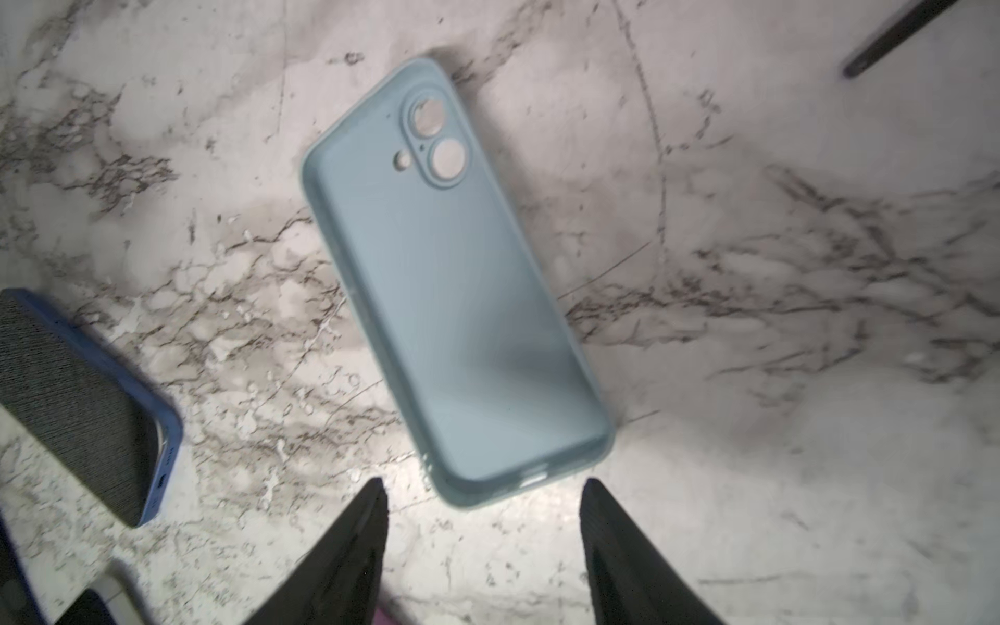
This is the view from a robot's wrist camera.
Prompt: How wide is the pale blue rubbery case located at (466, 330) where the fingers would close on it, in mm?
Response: 77 mm.

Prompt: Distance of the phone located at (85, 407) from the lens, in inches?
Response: 7.6 in.

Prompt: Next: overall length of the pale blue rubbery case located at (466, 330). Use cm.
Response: 15.8 cm.

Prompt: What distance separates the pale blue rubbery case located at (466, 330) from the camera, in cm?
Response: 13.8 cm.

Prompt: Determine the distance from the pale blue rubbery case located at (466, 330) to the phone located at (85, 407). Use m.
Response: 0.227 m.

